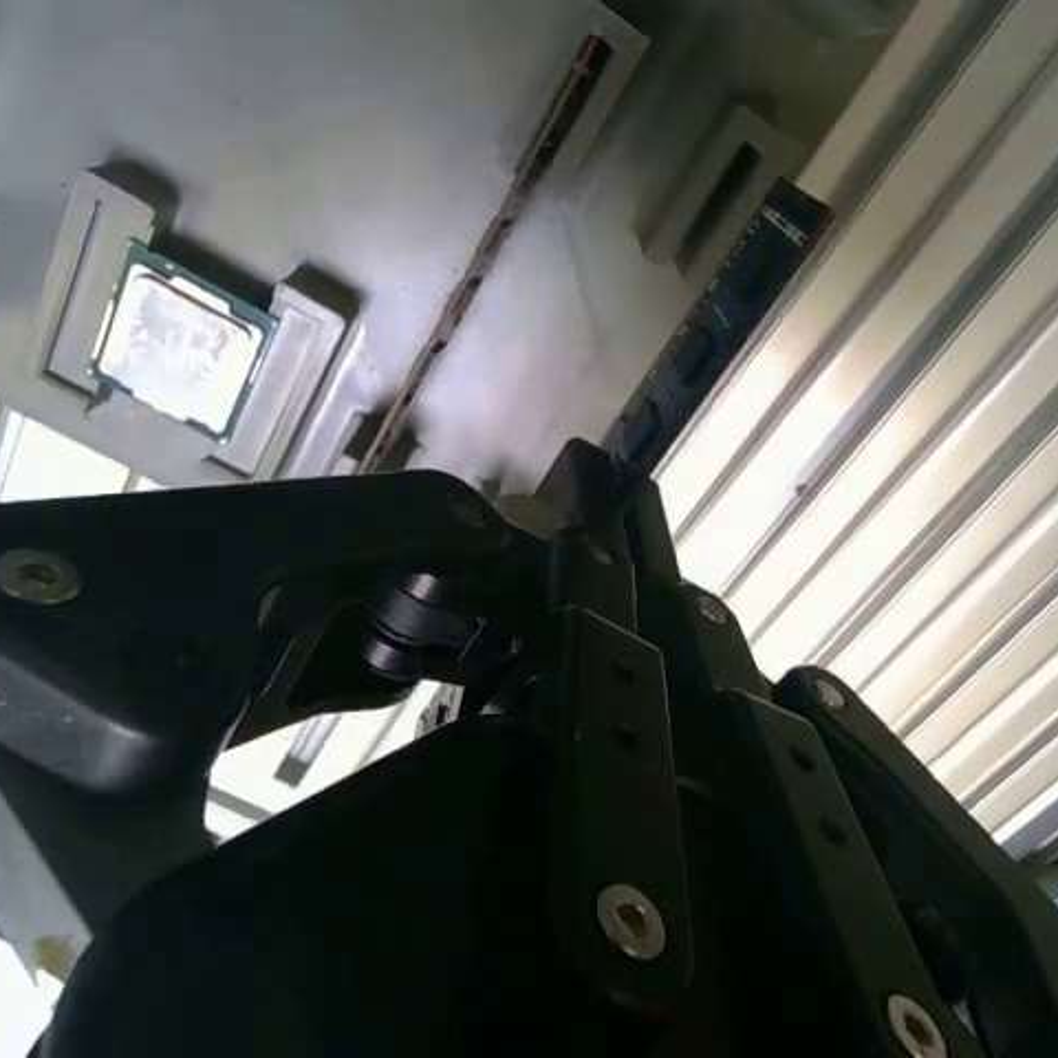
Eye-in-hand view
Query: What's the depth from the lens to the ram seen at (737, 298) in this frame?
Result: approx. 13.8 centimetres
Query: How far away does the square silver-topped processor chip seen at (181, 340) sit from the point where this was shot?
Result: approx. 20.3 centimetres
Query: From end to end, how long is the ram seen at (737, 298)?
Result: approx. 5.3 centimetres
